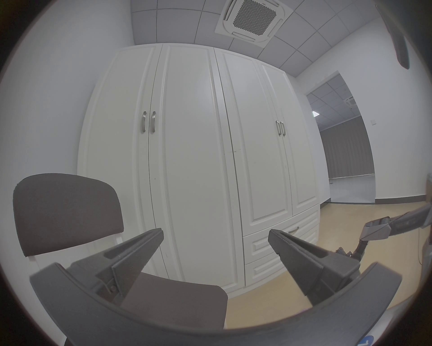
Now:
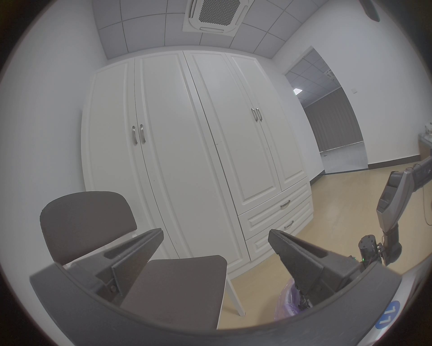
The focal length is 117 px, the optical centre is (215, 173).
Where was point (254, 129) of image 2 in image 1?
[276, 143]
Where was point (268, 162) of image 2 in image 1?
[285, 182]
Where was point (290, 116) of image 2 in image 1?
[307, 138]
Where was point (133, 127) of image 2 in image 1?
[145, 113]
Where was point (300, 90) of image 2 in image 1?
[317, 114]
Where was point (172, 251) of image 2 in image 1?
[161, 263]
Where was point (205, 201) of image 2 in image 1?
[210, 214]
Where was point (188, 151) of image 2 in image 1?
[201, 153]
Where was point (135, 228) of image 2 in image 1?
[121, 230]
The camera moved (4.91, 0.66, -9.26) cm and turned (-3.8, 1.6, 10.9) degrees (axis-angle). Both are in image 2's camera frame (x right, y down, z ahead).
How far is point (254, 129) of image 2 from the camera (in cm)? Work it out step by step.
In image 1: (276, 143)
Lens distortion: too large to triangulate
Estimated depth ≈ 76.9 cm
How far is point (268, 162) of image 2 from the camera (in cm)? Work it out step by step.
In image 1: (285, 182)
Lens distortion: too large to triangulate
Estimated depth ≈ 77.8 cm
